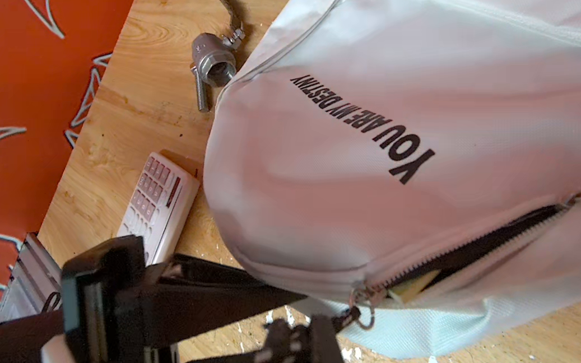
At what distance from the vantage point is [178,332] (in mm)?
160

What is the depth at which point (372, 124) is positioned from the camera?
22.7cm

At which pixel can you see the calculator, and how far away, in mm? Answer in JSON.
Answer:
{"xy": [159, 197], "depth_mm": 458}

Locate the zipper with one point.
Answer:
(462,250)

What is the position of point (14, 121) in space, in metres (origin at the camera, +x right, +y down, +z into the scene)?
(-0.466, -0.098, 0.643)

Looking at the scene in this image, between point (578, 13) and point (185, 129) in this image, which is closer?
point (578, 13)

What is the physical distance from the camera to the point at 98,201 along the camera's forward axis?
23.07 inches

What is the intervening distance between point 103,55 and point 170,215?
0.44 meters

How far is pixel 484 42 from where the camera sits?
24.7cm

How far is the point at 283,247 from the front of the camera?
178 millimetres

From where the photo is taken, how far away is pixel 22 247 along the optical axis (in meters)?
0.71

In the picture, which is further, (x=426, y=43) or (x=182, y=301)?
(x=426, y=43)

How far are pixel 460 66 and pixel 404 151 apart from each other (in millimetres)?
92

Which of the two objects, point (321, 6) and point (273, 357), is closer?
point (273, 357)

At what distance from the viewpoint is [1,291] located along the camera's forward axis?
71.3cm

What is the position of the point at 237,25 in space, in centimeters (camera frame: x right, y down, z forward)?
(-6.7, -18.5, 45.4)

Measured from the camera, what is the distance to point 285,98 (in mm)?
283

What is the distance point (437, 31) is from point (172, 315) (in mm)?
250

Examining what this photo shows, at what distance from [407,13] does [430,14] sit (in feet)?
0.07
